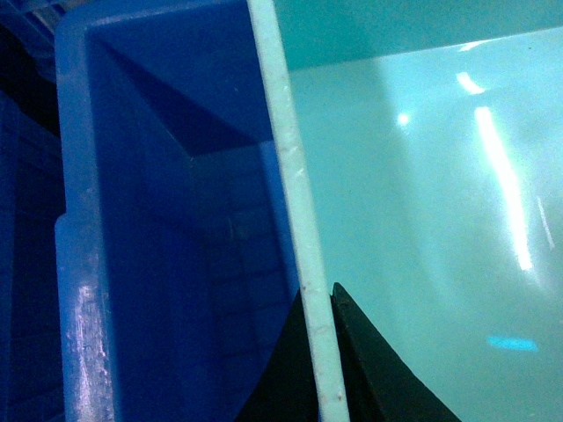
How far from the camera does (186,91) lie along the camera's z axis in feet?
0.78

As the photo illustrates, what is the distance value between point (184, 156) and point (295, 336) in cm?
27.8

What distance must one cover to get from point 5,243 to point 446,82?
340 millimetres

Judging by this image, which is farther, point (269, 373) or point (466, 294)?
point (466, 294)

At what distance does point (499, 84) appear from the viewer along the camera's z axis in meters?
0.17

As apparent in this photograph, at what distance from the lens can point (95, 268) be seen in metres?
0.16

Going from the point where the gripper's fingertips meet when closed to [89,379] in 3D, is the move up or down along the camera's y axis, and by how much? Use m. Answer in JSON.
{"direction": "down", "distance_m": 0.042}

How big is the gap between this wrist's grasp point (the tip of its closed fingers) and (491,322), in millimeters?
96

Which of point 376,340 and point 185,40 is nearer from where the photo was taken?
point 376,340

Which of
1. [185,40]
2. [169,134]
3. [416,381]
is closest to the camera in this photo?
[416,381]

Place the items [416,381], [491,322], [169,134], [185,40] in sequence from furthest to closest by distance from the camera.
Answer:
[169,134] > [185,40] > [491,322] > [416,381]

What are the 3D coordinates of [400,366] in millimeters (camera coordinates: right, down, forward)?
(22, 29, 69)

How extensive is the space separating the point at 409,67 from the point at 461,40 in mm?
27

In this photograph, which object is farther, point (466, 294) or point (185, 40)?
point (185, 40)

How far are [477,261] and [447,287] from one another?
0.02 m

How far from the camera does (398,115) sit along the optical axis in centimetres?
16.5

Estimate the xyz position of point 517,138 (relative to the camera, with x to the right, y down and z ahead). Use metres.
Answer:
(0.106, -0.038, 0.164)

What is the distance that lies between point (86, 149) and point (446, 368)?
19.3 cm

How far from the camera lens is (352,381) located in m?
0.07

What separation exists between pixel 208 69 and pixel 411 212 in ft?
0.50

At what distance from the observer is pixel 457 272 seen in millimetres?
153

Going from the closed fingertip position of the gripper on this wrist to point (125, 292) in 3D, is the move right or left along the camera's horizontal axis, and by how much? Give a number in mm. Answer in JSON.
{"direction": "left", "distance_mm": 88}

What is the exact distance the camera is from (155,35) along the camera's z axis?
7.64 inches

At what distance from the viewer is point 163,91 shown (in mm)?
234

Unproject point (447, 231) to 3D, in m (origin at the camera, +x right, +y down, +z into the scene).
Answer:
(0.070, 0.005, 0.158)

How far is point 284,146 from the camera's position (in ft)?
0.21

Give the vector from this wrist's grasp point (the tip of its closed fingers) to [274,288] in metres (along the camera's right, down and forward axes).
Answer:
(-0.022, 0.038, 0.213)
